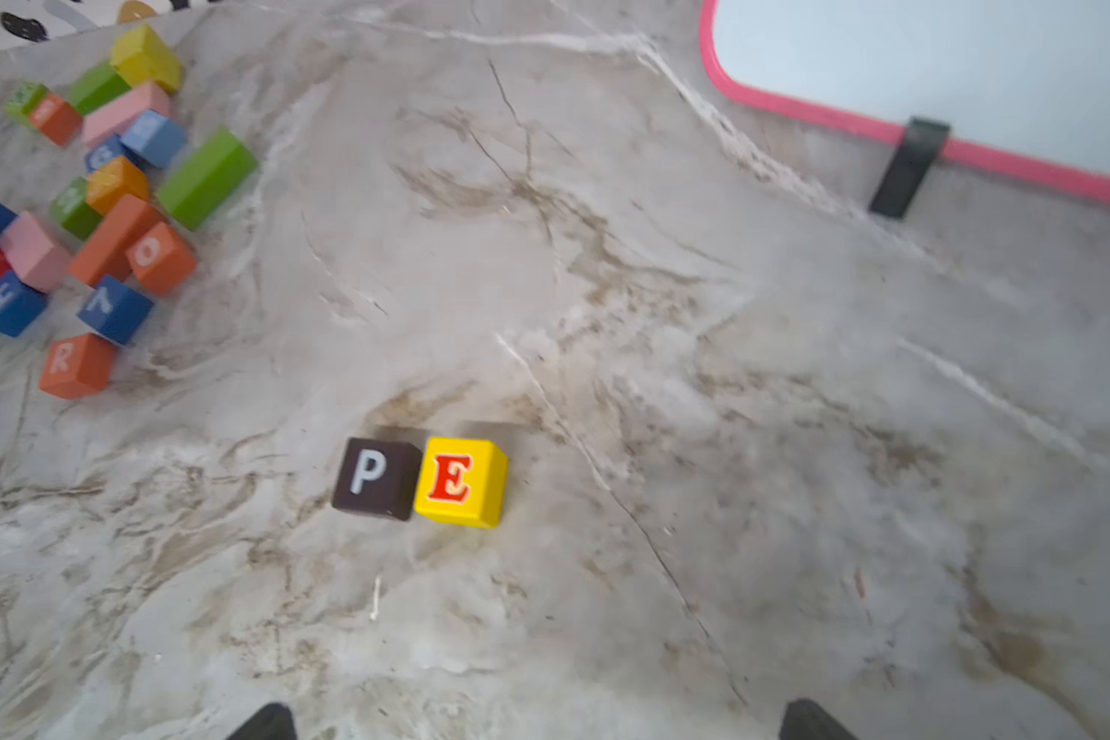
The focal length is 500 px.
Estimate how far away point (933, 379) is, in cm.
17.7
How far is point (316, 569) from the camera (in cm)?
21.8
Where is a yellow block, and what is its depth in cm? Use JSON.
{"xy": [463, 467], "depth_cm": 19.2}
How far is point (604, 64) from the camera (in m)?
0.267
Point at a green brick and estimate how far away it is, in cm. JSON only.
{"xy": [219, 162], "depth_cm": 30.5}
